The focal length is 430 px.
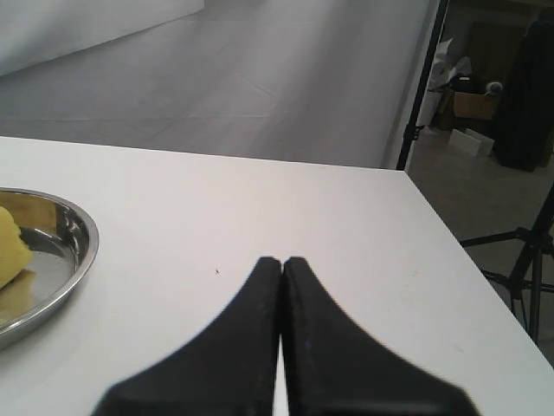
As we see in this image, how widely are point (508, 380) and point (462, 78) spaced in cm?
339.6

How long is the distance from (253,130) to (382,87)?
1.122ft

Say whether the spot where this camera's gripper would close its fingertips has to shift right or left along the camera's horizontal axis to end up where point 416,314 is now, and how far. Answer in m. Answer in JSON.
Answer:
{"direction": "right", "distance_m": 0.133}

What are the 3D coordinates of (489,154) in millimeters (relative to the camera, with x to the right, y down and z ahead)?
(1531, -263, 3087)

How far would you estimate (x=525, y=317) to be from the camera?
4.000ft

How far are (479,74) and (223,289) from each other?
353.5 centimetres

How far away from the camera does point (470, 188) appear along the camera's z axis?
2.51m

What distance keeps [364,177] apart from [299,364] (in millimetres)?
637

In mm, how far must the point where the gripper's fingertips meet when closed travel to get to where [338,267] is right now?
350

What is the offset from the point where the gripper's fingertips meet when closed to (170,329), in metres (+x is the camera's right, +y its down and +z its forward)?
(-0.087, 0.079, 0.229)

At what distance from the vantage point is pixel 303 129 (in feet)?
3.60

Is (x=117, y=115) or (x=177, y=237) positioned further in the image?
(x=117, y=115)

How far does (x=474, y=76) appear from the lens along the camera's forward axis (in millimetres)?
3354

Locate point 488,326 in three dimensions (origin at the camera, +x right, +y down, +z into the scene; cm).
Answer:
(20.2, 12.9, 41.1)

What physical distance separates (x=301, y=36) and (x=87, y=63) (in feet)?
1.62

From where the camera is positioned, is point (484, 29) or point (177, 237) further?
point (484, 29)

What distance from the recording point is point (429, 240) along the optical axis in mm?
539

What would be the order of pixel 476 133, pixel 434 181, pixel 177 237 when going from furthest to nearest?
pixel 476 133 → pixel 434 181 → pixel 177 237

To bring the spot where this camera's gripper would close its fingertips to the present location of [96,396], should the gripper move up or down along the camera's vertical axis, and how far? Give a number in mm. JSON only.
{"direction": "down", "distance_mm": 93}

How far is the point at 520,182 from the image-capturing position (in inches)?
106.74

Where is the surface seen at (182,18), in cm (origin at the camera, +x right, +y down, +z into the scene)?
(-21.3, -39.2, 97.6)

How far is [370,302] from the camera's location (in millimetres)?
415

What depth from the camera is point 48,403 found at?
0.28 m

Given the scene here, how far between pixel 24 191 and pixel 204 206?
0.20 m

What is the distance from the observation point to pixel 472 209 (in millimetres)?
2250

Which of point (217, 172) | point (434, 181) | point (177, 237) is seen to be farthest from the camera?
point (434, 181)

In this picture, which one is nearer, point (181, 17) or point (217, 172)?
point (217, 172)
